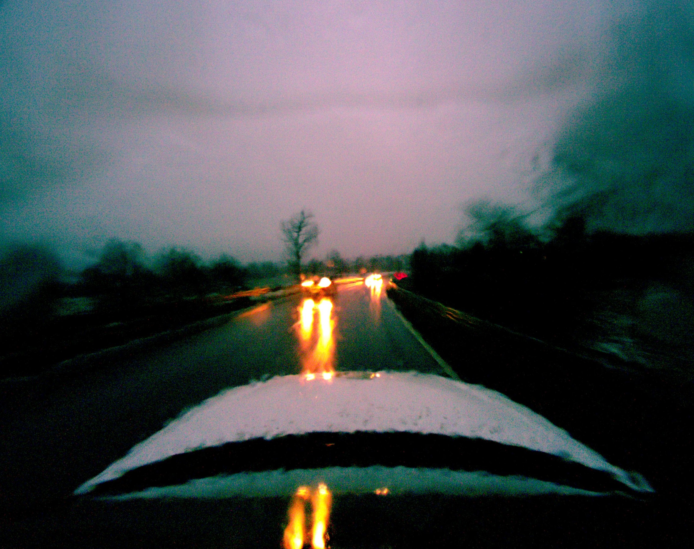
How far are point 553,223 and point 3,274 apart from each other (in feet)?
161

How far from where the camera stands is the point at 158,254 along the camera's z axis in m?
19.1

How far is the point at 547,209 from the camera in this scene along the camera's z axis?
293 inches

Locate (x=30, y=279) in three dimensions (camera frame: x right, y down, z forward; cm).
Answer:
(-3858, 76, 3113)

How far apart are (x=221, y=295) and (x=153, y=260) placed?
39.0ft

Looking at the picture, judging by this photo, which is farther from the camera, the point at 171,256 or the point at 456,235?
the point at 171,256

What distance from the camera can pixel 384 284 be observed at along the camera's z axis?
25298mm

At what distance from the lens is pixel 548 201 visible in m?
7.32

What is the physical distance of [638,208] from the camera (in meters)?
5.46

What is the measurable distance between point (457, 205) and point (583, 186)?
458 centimetres

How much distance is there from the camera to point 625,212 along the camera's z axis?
5.21 m

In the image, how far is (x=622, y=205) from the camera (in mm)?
5195

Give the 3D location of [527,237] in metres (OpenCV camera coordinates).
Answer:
(6.92, -1.38, 10.24)

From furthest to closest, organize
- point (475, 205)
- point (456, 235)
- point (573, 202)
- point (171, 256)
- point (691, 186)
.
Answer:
point (171, 256), point (456, 235), point (475, 205), point (573, 202), point (691, 186)

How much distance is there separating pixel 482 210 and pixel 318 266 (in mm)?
39807

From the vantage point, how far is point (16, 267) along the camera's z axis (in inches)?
1174

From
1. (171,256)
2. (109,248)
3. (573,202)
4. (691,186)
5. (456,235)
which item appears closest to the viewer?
(691,186)

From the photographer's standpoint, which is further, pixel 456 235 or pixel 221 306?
pixel 456 235

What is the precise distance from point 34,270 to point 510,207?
49891 millimetres

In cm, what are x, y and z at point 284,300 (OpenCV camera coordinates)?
(-431, 172, 1658)

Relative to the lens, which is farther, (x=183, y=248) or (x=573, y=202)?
(x=183, y=248)

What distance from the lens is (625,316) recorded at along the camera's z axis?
672cm

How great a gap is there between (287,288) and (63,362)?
15.4 metres
